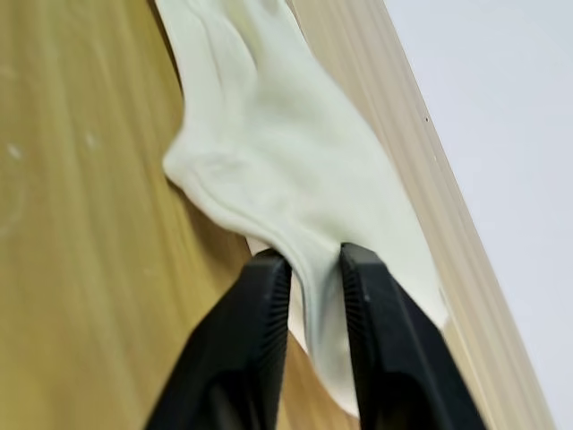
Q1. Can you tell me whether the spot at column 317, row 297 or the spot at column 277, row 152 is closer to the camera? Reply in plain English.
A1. The spot at column 317, row 297, by the look of it.

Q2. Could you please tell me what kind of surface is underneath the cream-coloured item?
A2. A wood-grain surface

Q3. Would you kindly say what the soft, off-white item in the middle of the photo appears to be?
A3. It appears to be a piece of cream-coloured fabric.

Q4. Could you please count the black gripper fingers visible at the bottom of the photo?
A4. Two gripper fingers

